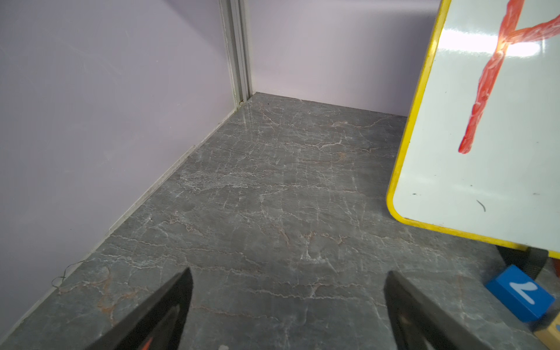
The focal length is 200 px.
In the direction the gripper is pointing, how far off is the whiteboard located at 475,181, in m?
~0.092 metres

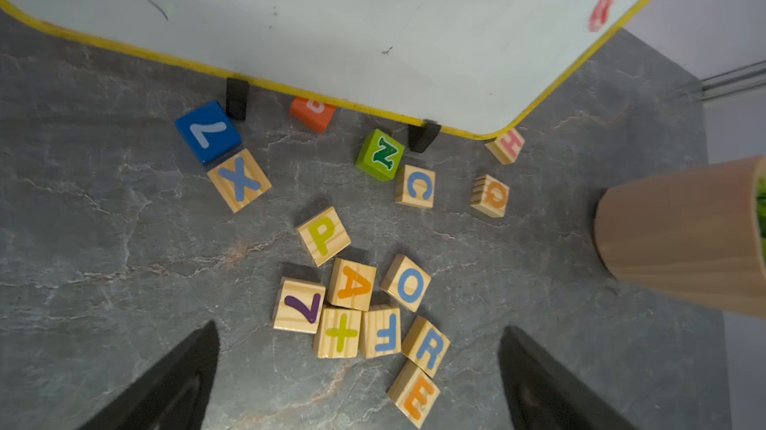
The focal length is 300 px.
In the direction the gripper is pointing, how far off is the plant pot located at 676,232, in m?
~0.152 metres

